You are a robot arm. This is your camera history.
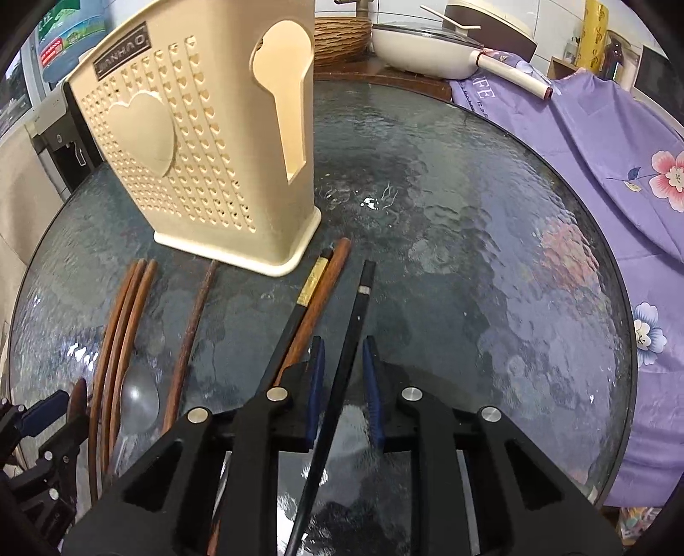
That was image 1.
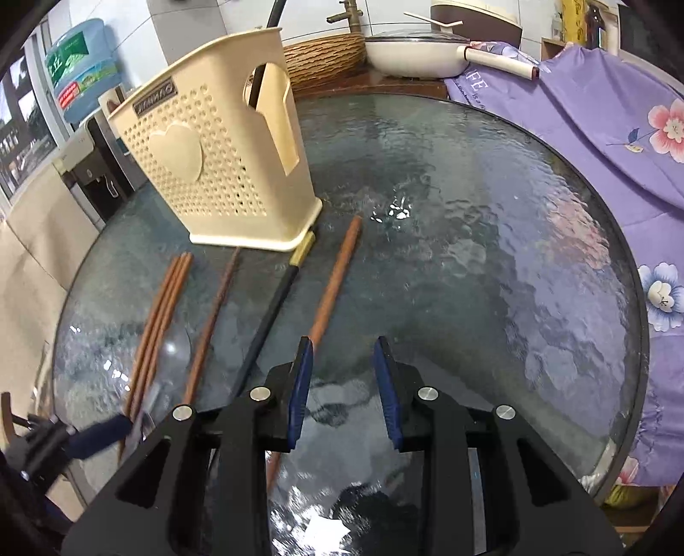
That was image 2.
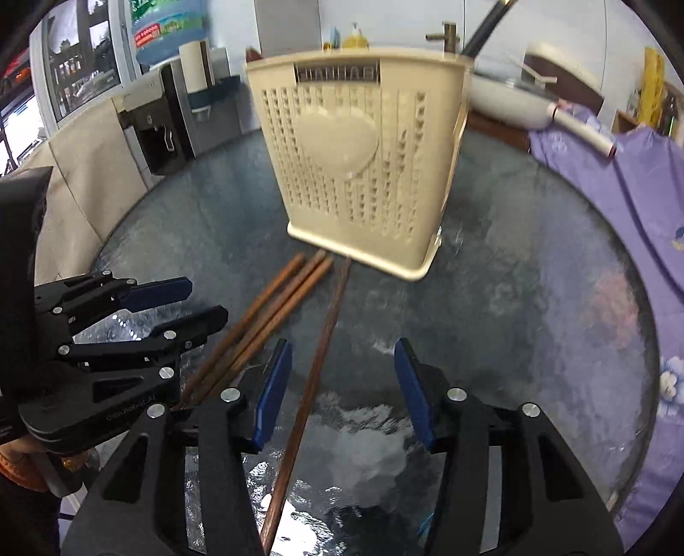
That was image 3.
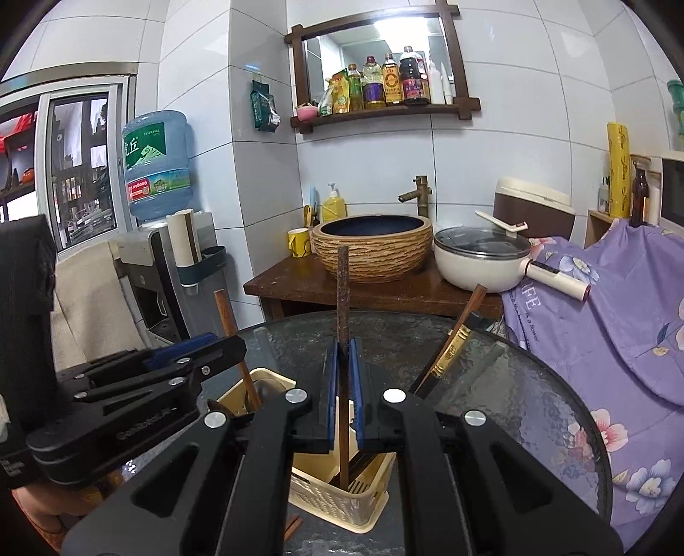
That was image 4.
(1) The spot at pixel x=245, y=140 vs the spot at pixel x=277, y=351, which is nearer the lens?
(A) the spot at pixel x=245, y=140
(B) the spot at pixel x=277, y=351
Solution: B
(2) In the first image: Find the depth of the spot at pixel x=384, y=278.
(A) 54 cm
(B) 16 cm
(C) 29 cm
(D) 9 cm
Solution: B
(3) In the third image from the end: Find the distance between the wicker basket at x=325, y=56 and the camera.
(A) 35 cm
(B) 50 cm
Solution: B
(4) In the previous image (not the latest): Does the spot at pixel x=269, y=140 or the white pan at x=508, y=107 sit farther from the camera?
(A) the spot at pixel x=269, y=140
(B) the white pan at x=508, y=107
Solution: B
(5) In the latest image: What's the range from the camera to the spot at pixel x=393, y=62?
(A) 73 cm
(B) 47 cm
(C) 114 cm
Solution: A
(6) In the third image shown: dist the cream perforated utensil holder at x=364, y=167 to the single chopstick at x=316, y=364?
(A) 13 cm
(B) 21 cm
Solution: A
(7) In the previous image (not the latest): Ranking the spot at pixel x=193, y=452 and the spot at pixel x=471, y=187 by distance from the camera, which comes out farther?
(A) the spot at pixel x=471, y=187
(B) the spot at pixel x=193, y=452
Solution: A
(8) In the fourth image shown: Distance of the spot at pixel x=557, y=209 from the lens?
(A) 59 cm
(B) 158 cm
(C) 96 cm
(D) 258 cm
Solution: A
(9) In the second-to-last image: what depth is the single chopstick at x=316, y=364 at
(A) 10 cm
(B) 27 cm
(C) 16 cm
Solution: C
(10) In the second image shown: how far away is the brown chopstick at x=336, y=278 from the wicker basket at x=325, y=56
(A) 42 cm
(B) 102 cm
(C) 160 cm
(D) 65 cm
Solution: D
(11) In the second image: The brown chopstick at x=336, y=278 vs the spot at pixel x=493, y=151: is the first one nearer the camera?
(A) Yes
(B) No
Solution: A
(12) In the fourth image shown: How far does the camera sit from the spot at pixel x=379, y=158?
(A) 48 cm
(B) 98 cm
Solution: B
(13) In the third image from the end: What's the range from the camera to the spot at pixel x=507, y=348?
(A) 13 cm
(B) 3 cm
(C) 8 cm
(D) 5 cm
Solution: A
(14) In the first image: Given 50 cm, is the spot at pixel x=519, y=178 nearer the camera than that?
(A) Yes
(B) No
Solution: A
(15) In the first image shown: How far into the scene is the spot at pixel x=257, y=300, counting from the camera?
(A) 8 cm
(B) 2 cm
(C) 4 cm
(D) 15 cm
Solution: D
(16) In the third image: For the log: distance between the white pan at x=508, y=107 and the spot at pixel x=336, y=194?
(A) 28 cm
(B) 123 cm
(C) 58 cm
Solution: C
